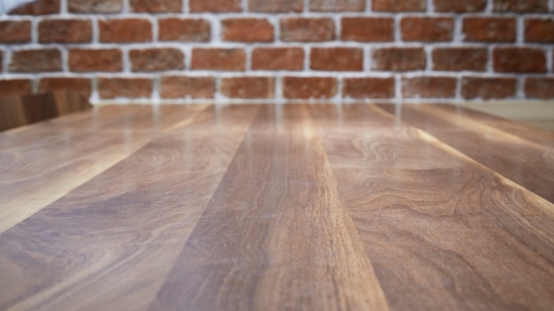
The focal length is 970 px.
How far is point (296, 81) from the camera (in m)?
3.764
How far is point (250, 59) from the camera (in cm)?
376.4
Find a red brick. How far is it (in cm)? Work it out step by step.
Position in the image: (428, 87)
Endpoints: (402, 87), (455, 87)
Apparent size = 455 - 402 = 53 px
Physical size ~ 20.6 cm
Distance = focal length * physical size / apparent size = 970 * 20.6 / 53 = 377.0 cm
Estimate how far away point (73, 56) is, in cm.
378.9
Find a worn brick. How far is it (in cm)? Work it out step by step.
Position in the image: (307, 29)
Endpoints: (280, 29), (334, 30)
Apparent size = sqrt((334 - 280)**2 + (30 - 29)**2) = 54 px
Physical size ~ 20.4 cm
Distance = focal length * physical size / apparent size = 970 * 20.4 / 54 = 366.4 cm
